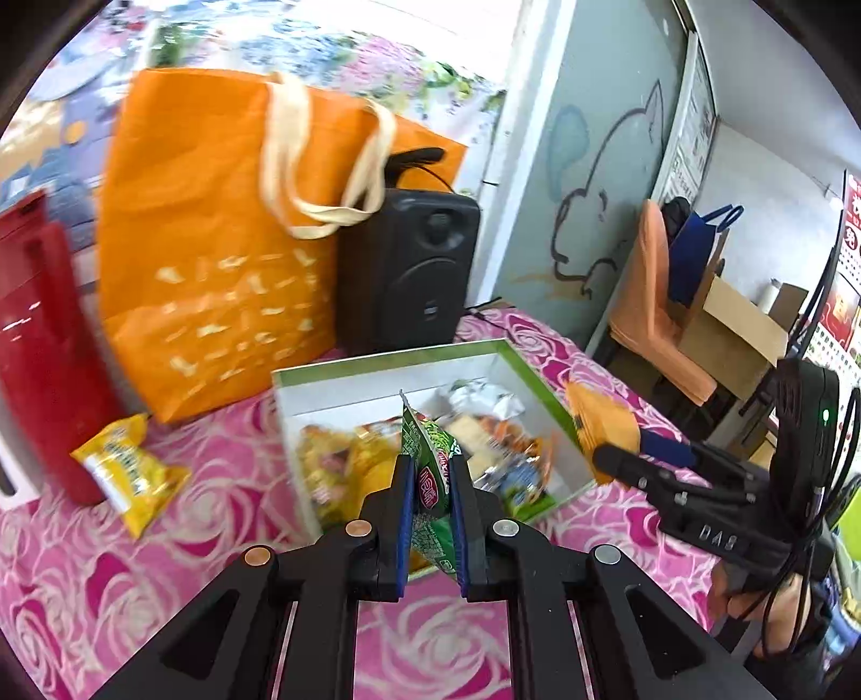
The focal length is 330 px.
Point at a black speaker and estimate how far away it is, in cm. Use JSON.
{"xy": [412, 270], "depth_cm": 30.0}
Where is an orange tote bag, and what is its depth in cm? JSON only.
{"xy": [226, 243], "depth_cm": 23.3}
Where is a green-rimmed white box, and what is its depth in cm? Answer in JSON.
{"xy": [377, 364], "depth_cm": 33.6}
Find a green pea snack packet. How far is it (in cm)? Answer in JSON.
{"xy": [428, 469], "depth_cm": 11.2}
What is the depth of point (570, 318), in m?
0.996
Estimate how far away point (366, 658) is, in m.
0.178
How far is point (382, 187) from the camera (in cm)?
26.2
